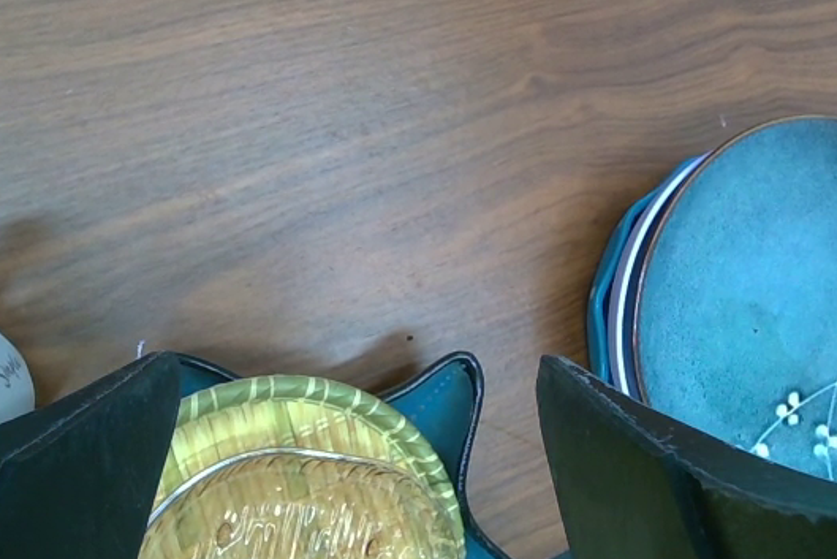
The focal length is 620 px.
How far must the jaws travel forward to reach the level of the dark teal plate seen at [763, 309] (cm)?
The dark teal plate seen at [763, 309] is 12.8 cm ahead.
I'm aiming for the dark teal plate seen at [763, 309]: left or right from here?
For the dark teal plate seen at [763, 309], it's right.
